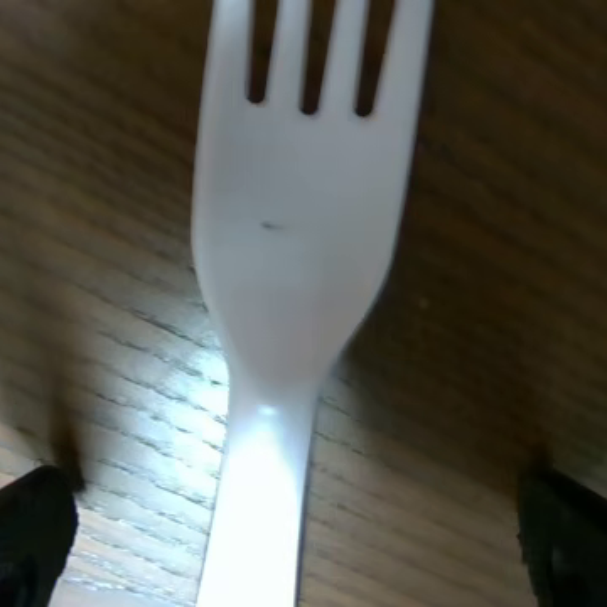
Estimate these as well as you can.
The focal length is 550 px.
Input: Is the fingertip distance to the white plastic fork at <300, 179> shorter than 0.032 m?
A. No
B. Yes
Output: A
